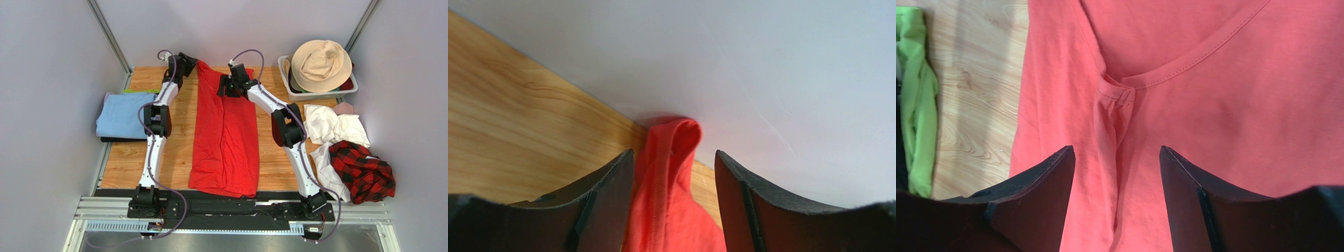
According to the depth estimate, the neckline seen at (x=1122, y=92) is 18 cm from the camera.
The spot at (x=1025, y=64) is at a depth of 23 cm.
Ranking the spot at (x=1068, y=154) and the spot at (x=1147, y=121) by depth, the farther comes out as the spot at (x=1147, y=121).
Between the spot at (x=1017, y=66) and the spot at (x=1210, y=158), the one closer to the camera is the spot at (x=1210, y=158).
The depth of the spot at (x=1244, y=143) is 15 cm.
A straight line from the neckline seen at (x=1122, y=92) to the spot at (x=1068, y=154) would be 8 cm long.
